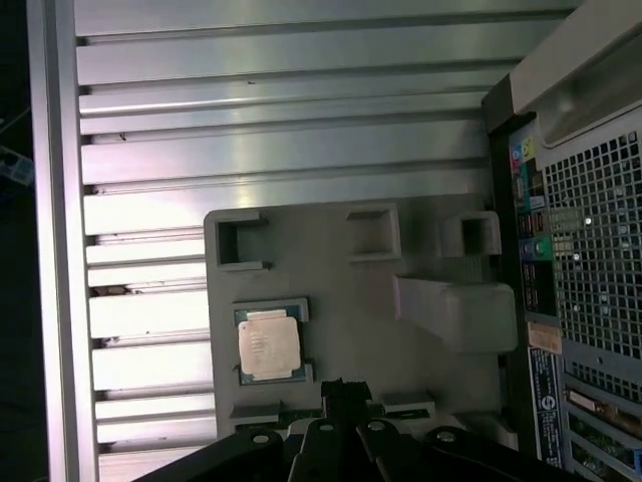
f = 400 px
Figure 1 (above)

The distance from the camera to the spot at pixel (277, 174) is 12.3 inches.
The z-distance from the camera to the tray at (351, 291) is 11.9 inches.
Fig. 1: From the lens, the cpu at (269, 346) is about 11.2 inches away.
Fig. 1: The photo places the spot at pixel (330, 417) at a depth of 5.1 inches.
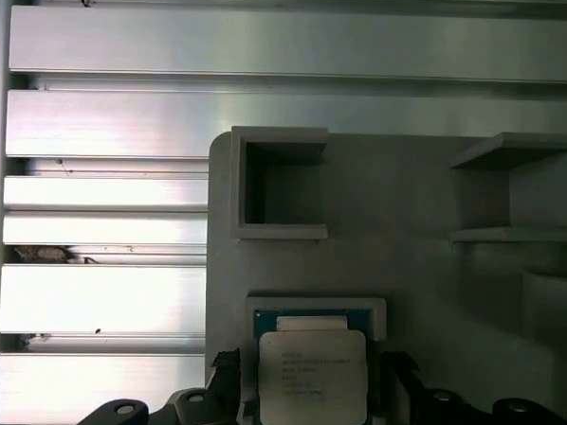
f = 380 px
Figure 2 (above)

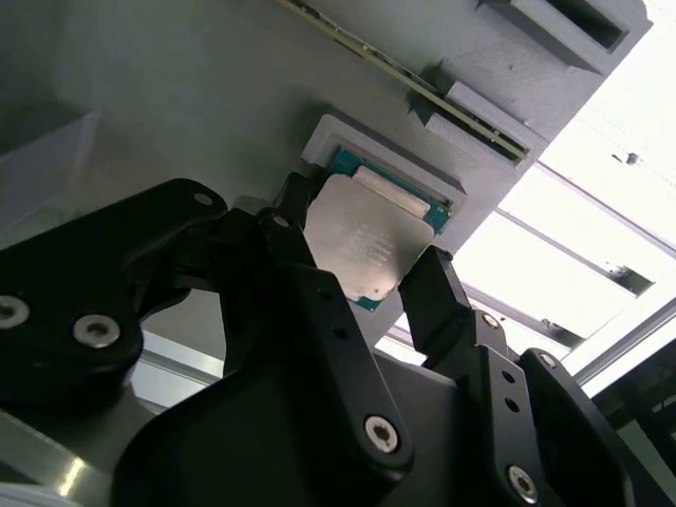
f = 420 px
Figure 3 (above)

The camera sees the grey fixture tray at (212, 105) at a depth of 5.6 inches.
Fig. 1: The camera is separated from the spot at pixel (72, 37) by 12.2 inches.
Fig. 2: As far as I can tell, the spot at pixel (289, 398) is 5.8 inches from the camera.
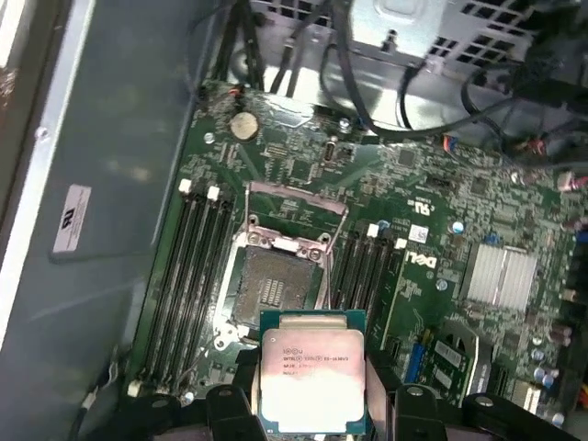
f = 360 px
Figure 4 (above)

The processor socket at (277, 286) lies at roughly 10.6 inches from the camera.
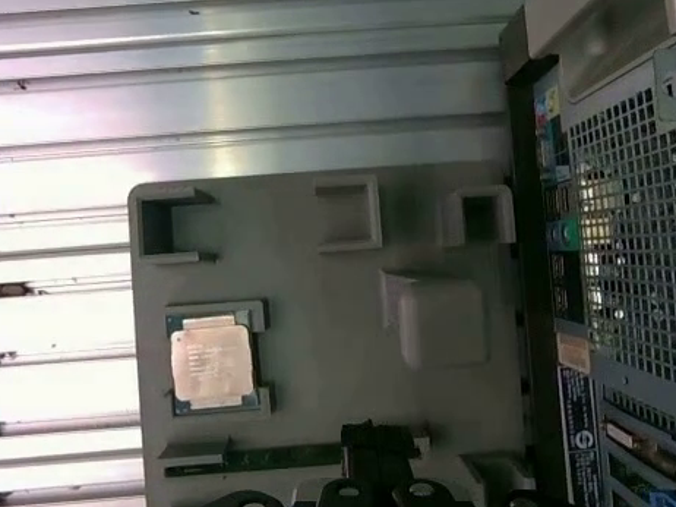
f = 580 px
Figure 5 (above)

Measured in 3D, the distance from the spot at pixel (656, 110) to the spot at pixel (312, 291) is 7.7 inches.
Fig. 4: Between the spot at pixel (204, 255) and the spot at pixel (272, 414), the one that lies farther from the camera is the spot at pixel (204, 255).
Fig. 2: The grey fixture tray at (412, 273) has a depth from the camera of 6.5 inches.
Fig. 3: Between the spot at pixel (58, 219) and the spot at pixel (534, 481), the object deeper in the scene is the spot at pixel (58, 219).
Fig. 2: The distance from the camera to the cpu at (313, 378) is 5.8 inches.
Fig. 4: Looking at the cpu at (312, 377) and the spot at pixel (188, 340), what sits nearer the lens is the cpu at (312, 377).
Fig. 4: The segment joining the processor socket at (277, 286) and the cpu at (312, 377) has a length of 5.0 inches.
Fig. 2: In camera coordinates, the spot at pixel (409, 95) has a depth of 7.0 inches.
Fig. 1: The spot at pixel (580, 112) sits 8.8 inches from the camera.
